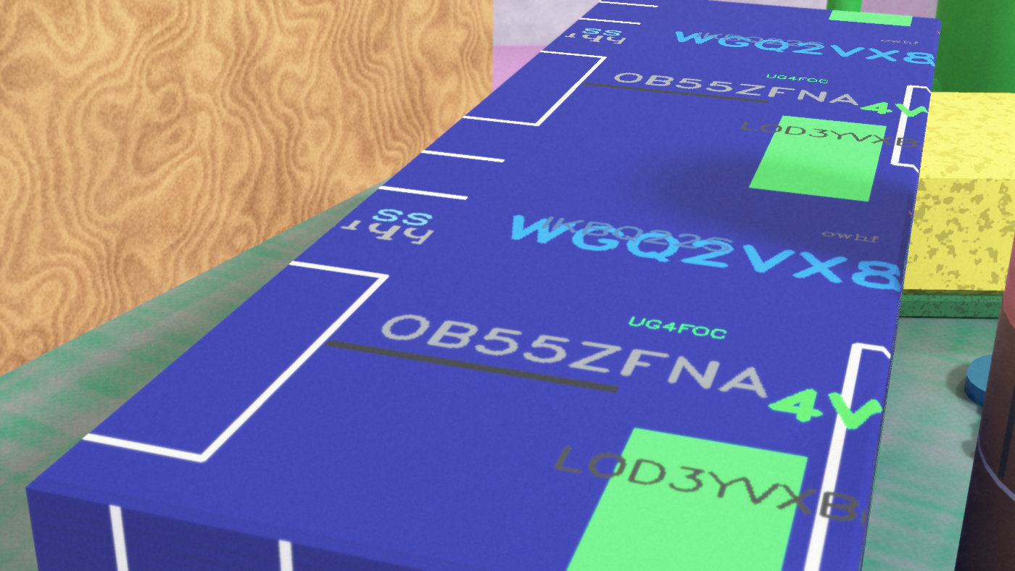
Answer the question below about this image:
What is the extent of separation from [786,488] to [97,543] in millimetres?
62

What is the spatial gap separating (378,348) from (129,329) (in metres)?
0.187

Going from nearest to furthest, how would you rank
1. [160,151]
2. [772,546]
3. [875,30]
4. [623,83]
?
[772,546], [623,83], [875,30], [160,151]

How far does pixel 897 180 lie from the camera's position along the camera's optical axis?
19.7cm

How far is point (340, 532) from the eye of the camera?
0.116m

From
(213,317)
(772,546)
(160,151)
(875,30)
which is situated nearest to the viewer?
(772,546)

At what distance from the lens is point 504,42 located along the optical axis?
3.305 m

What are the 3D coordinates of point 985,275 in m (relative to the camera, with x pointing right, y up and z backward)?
(0.112, 0.002, -0.324)

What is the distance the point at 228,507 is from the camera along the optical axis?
0.119 meters

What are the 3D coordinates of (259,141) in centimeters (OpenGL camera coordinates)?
(-10.3, 6.0, -57.1)

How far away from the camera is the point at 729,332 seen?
0.498 feet

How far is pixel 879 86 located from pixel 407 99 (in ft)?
1.441

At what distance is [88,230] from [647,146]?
1.102 ft

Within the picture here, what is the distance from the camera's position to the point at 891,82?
9.60 inches

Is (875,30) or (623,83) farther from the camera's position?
(875,30)

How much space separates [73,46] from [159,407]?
1.209 ft

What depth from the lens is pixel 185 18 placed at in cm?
51.7

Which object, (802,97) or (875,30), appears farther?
(875,30)

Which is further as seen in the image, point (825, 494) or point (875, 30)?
point (875, 30)

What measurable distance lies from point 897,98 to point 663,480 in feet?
0.432

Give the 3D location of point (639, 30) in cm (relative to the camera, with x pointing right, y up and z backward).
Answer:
(2.6, 5.1, -27.6)

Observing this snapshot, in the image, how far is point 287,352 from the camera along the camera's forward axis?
0.146m

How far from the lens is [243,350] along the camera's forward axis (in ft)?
0.481
